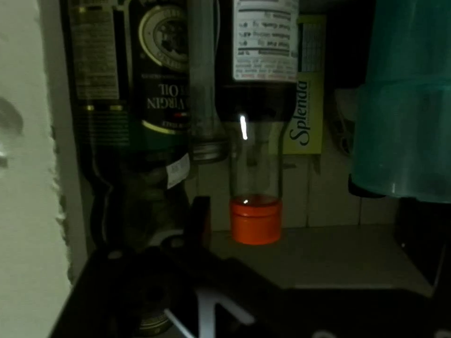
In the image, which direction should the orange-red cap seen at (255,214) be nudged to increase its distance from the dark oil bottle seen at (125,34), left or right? right
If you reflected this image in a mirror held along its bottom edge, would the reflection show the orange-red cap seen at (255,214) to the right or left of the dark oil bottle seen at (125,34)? right
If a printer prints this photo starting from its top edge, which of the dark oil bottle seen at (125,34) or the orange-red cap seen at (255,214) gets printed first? the dark oil bottle
